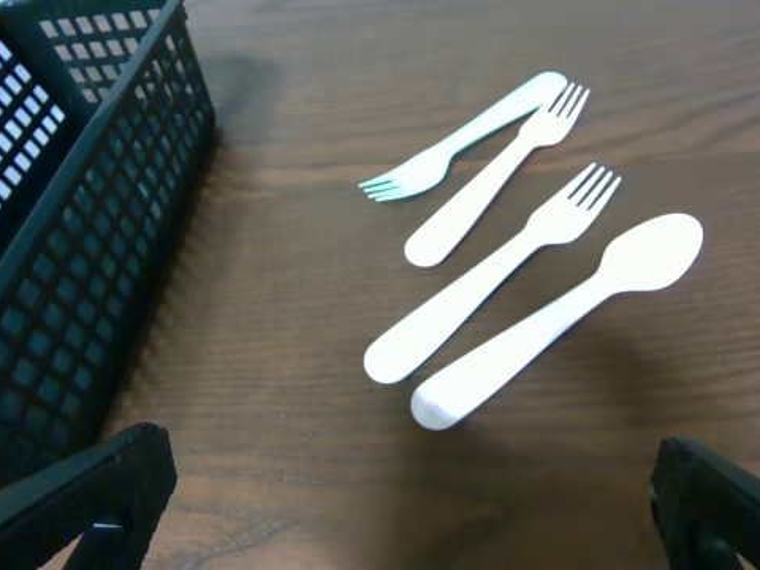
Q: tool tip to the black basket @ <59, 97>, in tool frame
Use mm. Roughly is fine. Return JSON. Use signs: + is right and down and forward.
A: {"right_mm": -234, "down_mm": -43, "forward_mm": 285}
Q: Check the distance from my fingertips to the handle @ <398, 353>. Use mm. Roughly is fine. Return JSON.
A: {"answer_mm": 136}
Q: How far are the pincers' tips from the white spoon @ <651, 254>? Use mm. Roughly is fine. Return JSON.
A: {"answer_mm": 198}
